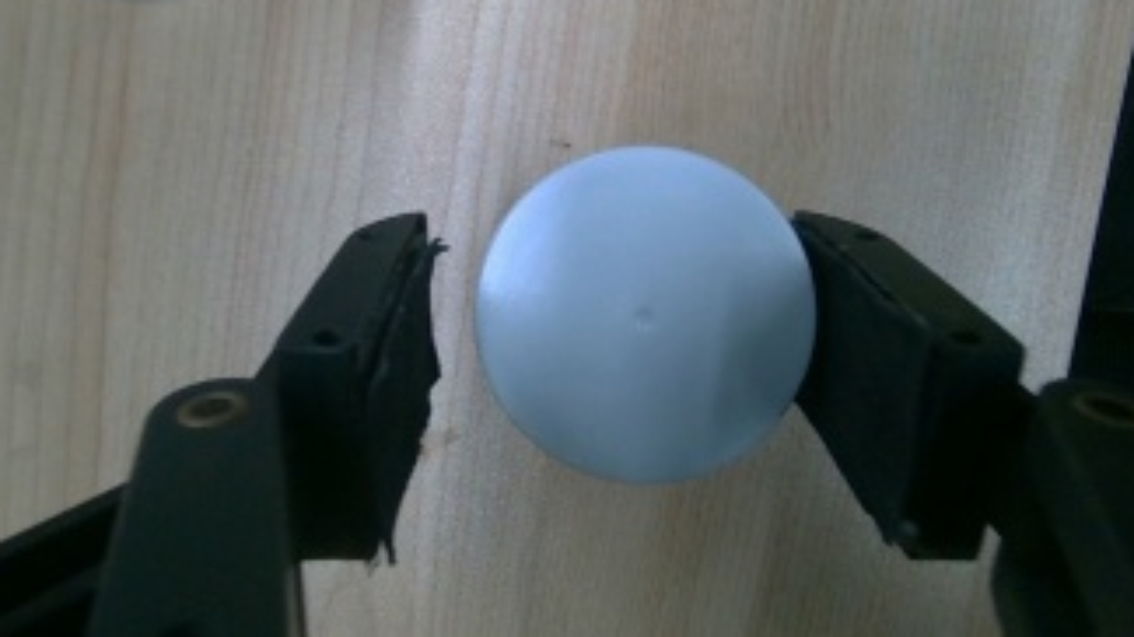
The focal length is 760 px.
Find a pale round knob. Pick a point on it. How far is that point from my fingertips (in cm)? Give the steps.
Where the fingertips would meet: pixel (597, 271), depth ≈ 11.2 cm
Pale round knob: pixel (645, 288), depth ≈ 8.9 cm
Ahead = object depth − fingertip depth = 8.9 − 11.2 = -2.3 cm
Right of the fingertips ≈ 0.3 cm
Down from the fingertips ≈ 0.1 cm
Distance = √(ahead² + right² + down²) = √((-2.3)² + 0.3² + 0.1²) = 2.3 cm
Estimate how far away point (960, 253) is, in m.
0.136
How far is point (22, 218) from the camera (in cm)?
14.8
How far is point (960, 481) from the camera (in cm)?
7.1
